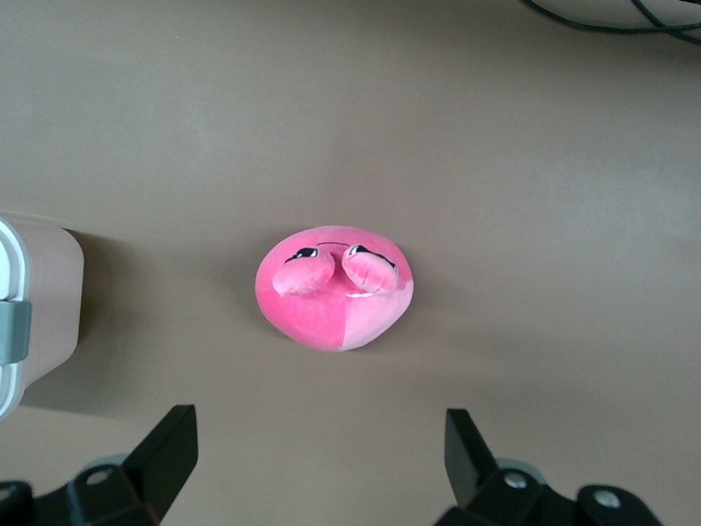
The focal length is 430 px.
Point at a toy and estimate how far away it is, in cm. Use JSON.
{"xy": [334, 286], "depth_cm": 41.4}
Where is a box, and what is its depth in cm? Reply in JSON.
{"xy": [27, 318], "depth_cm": 43.6}
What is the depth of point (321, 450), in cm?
60.5
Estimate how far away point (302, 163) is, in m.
0.555
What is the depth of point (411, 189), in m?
0.557
